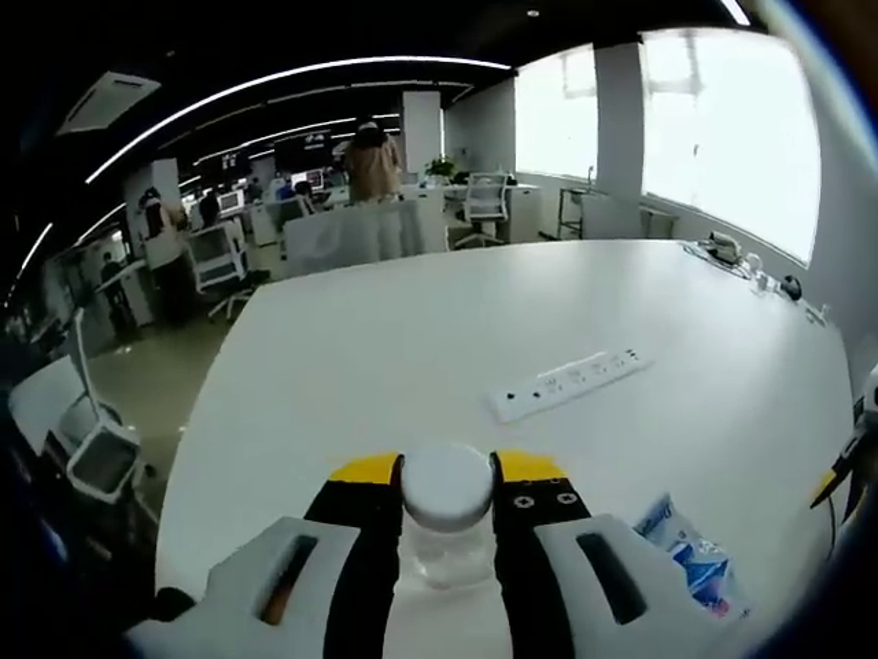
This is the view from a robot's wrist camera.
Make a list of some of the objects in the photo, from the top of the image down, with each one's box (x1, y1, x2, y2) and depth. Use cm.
green potted plant: [425, 157, 455, 184]; 311.0 cm
white office chair: [453, 173, 509, 248]; 299.7 cm
computer monitor: [218, 191, 244, 213]; 231.4 cm
white office chair: [187, 221, 252, 320]; 180.1 cm
white power strip: [490, 349, 650, 423]; 36.4 cm

